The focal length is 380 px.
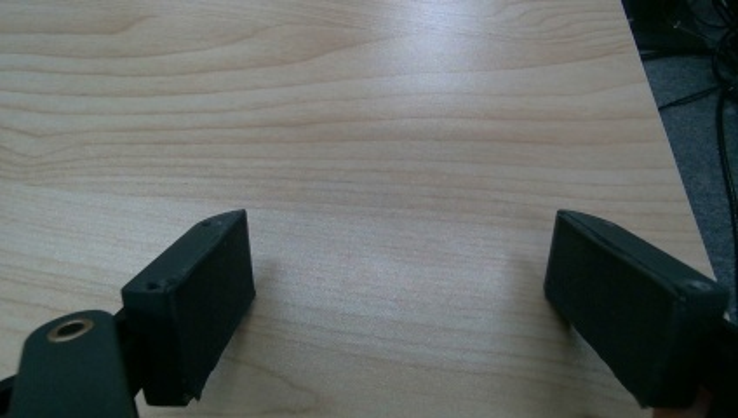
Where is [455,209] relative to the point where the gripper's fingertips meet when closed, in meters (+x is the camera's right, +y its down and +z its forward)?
(0.017, -0.006, 0.001)

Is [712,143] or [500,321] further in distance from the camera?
[712,143]

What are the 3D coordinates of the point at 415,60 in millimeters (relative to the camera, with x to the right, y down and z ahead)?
(18, -57, 145)

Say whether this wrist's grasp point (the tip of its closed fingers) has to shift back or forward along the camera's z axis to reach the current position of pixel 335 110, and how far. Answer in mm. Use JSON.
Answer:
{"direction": "forward", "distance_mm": 20}

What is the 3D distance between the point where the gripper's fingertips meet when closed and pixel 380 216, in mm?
7

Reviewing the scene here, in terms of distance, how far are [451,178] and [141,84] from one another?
0.118 meters

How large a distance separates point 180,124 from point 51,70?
0.202 ft

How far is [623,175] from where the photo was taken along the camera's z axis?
119 millimetres

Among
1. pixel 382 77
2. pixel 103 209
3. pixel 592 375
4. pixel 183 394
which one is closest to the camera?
pixel 183 394

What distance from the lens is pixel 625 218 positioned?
0.368 ft

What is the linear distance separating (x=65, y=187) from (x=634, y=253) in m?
0.152

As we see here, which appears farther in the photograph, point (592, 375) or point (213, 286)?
point (592, 375)

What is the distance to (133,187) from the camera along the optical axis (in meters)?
0.118

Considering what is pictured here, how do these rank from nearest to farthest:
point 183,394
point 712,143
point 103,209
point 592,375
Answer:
1. point 183,394
2. point 592,375
3. point 103,209
4. point 712,143

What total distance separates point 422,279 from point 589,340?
0.042 meters

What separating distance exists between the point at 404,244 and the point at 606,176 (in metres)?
0.069

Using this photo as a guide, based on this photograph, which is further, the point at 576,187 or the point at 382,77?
the point at 382,77

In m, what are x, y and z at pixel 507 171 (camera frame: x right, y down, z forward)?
(0.044, -0.012, 0.120)

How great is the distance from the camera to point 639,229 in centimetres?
11.0

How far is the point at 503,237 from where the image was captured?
0.358 feet

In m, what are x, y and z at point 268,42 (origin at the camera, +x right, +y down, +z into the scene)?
(-0.039, -0.066, 0.150)

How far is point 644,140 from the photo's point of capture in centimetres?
12.6

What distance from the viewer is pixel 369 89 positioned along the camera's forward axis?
137 millimetres

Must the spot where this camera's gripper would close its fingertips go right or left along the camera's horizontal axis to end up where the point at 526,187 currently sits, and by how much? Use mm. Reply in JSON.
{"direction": "right", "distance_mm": 40}

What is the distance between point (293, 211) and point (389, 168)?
3.3cm

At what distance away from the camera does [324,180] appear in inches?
4.68

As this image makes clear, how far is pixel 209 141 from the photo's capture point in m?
0.126
